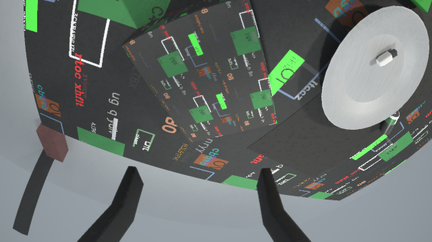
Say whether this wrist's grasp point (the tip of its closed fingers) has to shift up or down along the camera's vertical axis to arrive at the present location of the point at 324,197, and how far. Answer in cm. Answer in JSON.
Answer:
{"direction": "down", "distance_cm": 23.7}

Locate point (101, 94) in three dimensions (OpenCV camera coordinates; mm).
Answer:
(-159, -37, 231)

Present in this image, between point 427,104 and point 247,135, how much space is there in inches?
16.82

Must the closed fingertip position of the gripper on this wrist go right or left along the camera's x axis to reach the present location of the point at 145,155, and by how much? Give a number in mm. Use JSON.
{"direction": "left", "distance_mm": 123}

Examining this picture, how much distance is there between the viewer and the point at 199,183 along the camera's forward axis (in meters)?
2.348

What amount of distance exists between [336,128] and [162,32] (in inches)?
11.83

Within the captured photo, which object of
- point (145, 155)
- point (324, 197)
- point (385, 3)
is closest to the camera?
point (385, 3)

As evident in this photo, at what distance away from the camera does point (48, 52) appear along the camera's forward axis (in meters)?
0.172

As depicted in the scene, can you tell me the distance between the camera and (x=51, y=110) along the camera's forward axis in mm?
249

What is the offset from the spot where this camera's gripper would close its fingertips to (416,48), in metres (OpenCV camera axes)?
(0.289, -0.137, 0.029)

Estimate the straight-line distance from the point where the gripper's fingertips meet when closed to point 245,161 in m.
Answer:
0.252

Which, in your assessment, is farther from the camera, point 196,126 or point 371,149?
point 371,149

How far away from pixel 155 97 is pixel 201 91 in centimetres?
8.9

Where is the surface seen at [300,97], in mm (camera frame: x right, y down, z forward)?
(113, -31, 236)

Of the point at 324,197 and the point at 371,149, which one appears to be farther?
the point at 324,197

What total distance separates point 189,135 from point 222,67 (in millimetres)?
101

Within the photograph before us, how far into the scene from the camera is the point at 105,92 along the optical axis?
227mm

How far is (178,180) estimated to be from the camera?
228.6 centimetres

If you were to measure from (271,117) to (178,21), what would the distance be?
0.449ft

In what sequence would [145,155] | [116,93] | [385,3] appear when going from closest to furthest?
[385,3]
[116,93]
[145,155]

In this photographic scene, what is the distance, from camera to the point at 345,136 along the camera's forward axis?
0.300 m

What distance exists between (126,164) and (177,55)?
87.92 inches

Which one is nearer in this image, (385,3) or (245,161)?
(385,3)

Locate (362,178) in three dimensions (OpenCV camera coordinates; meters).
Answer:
(0.465, 0.182, 0.462)

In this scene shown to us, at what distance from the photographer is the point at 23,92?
1180 millimetres

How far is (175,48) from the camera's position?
0.145 meters

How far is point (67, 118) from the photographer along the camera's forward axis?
0.266 metres
